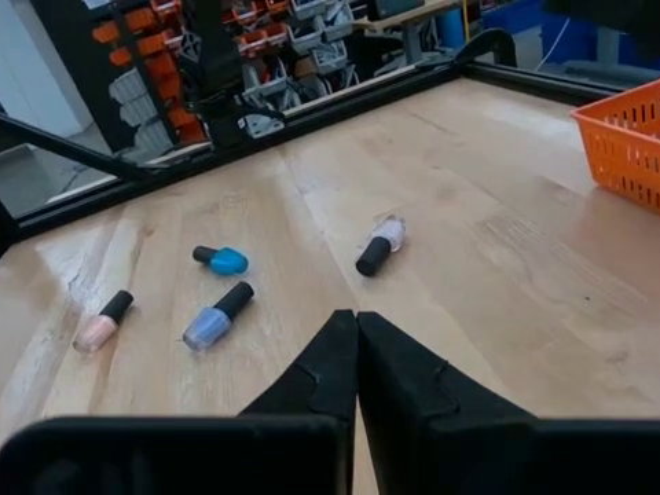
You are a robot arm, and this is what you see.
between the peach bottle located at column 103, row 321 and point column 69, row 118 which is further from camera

point column 69, row 118

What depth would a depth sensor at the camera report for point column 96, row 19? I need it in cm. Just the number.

214.2

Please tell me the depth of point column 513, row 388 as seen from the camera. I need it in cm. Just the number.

22.4

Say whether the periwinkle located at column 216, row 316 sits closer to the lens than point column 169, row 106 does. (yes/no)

Yes.

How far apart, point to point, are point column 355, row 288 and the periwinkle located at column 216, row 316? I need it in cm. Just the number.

10.2

